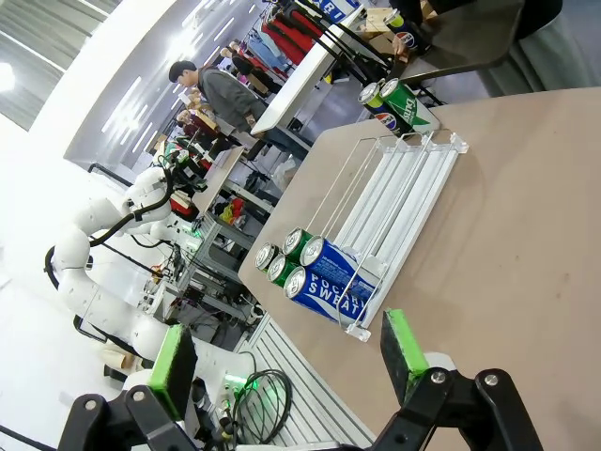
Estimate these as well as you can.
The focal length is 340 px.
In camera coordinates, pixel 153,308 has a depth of 245 cm.
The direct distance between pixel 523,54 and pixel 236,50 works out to 447 cm.
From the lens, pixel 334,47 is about 190 cm away.
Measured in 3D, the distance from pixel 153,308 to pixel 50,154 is 239 cm.
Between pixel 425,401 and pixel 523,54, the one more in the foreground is pixel 425,401.
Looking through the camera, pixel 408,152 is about 67 cm away.
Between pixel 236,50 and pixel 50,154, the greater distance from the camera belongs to pixel 236,50.
